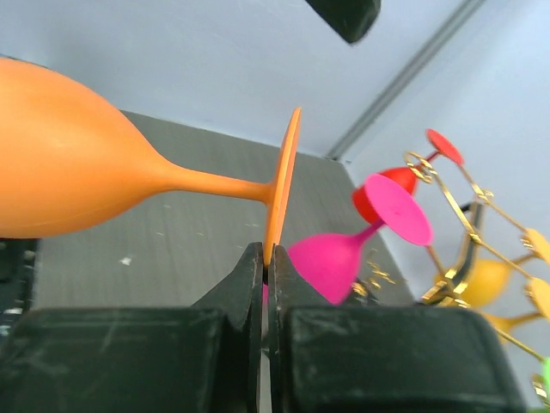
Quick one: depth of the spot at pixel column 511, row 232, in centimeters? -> 63.5 centimeters
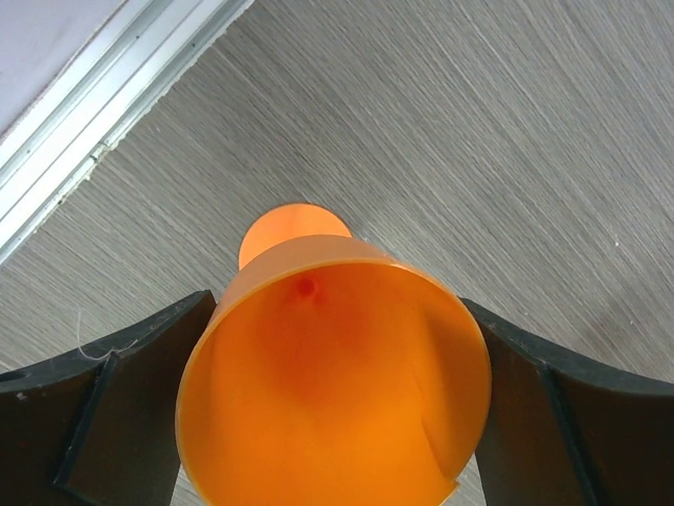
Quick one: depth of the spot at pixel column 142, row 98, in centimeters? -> 23.5 centimeters
